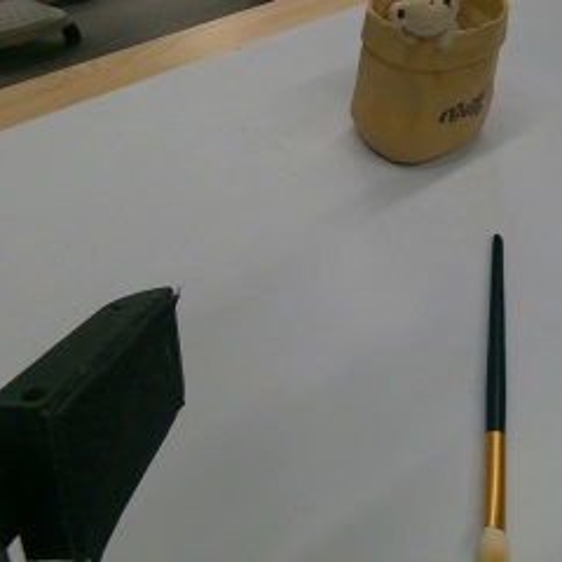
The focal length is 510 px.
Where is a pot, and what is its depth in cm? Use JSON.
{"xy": [427, 73], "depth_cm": 26.0}
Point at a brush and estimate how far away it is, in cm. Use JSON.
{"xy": [492, 387], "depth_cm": 21.1}
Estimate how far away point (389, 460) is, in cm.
19.8
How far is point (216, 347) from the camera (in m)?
0.23
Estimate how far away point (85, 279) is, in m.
0.26
